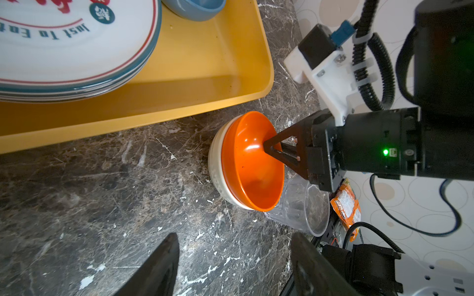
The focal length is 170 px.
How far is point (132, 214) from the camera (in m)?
0.17
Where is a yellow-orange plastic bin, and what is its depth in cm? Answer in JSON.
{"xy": [208, 70], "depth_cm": 25.8}
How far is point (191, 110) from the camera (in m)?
0.15
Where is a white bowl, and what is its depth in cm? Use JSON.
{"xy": [214, 161], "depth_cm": 19.5}
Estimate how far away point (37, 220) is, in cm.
13.4
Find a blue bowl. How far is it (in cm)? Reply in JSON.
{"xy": [198, 10], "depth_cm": 20.7}
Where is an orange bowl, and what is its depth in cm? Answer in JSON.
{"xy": [254, 173], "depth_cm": 24.7}
